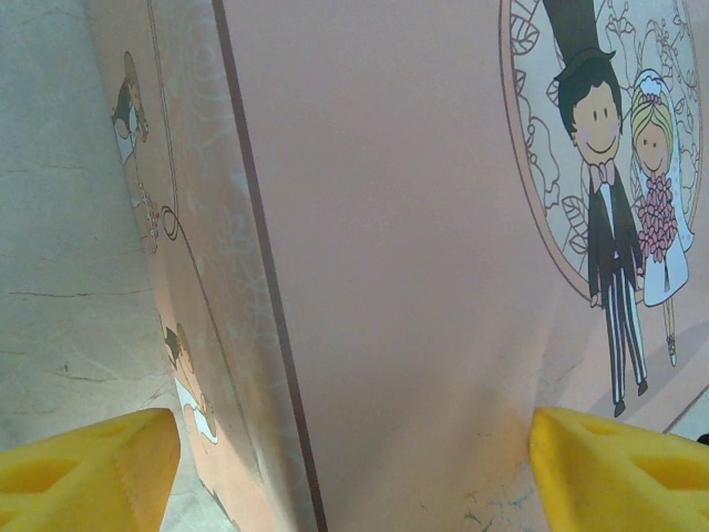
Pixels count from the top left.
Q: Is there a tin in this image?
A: yes
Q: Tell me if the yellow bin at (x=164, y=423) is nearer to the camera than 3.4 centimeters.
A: I'd need a view that shows the yellow bin, and this one doesn't.
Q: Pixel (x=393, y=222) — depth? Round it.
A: 7 centimeters
